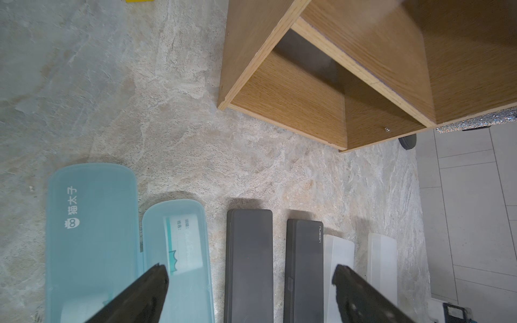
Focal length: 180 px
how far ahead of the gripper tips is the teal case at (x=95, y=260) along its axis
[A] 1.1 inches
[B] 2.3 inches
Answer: [B] 2.3 inches
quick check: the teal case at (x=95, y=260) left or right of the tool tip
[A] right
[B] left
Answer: [B] left
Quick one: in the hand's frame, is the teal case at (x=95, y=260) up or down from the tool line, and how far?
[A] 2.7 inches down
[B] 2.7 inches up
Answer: [A] 2.7 inches down
